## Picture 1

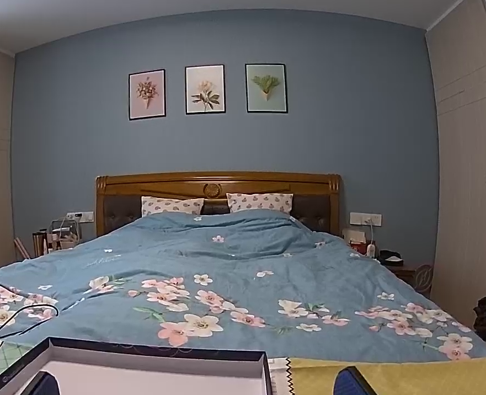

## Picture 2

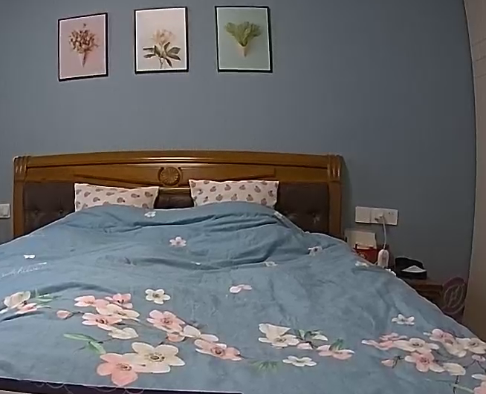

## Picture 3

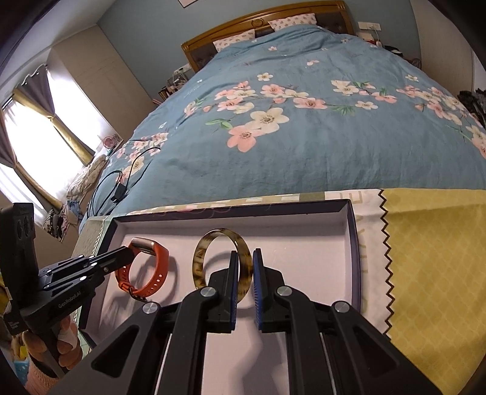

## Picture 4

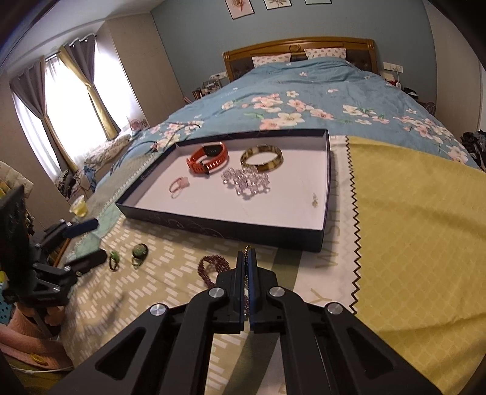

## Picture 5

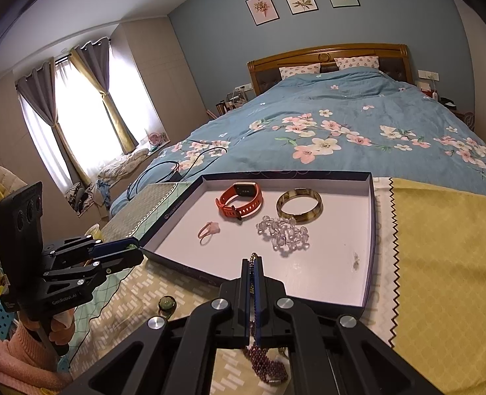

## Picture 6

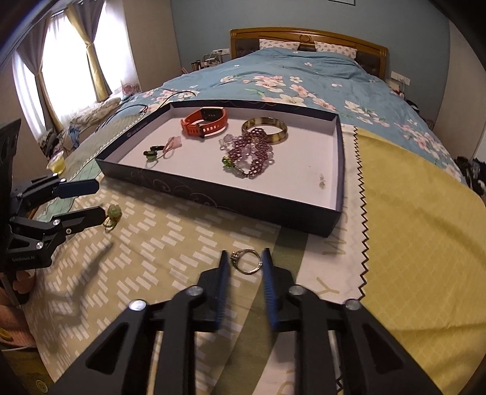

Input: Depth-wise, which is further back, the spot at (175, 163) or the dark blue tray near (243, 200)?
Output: The spot at (175, 163)
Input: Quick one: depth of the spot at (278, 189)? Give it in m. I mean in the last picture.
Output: 0.17 metres
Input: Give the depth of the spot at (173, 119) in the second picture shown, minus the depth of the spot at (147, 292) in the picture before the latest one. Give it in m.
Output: 2.24 metres
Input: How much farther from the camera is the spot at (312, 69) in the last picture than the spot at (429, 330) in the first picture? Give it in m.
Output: 0.31 metres
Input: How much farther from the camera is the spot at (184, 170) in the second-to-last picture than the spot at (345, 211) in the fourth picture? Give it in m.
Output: 0.66 metres
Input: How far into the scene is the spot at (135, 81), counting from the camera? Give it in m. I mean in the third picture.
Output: 1.86 metres
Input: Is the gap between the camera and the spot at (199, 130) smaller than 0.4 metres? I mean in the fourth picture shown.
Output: No
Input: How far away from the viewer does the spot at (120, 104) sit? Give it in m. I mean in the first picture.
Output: 2.52 metres
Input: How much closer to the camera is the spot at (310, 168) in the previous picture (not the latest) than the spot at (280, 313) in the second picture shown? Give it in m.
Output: 0.61 metres
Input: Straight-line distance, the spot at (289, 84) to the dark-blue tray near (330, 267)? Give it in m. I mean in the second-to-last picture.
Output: 1.90 metres
